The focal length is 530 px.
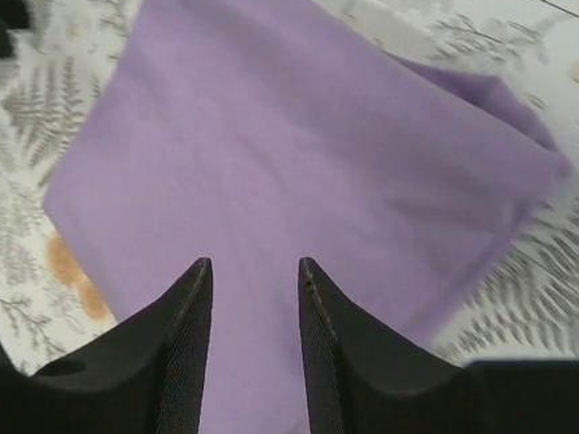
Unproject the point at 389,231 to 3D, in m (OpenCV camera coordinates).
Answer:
(0.042, 0.006, 0.227)

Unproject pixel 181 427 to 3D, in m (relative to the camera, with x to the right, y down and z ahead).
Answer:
(-0.019, 0.036, 0.090)

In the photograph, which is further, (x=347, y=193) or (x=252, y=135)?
(x=252, y=135)

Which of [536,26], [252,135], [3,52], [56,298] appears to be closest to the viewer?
[3,52]

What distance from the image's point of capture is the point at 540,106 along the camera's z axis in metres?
0.216

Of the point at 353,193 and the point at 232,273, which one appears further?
the point at 232,273

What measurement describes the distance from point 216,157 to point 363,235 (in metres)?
0.088

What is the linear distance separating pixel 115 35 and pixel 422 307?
25.0 cm

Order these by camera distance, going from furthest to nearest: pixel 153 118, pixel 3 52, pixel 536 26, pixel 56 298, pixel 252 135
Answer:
pixel 56 298 → pixel 153 118 → pixel 252 135 → pixel 536 26 → pixel 3 52

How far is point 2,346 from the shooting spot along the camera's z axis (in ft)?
1.364

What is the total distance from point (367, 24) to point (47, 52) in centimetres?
24.3

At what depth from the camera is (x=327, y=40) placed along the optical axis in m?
0.220

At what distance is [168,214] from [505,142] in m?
0.176

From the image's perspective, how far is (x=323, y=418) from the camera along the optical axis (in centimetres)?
8.9

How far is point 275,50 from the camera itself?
235 mm

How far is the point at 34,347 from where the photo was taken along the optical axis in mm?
393

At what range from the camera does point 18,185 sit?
1.282ft

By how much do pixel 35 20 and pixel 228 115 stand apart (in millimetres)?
209

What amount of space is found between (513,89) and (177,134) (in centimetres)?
16.6

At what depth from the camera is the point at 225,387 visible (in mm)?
272

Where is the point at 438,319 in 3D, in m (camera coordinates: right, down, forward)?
(0.066, 0.046, 0.240)

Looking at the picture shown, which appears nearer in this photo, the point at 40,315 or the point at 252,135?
the point at 252,135

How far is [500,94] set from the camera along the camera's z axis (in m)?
0.219
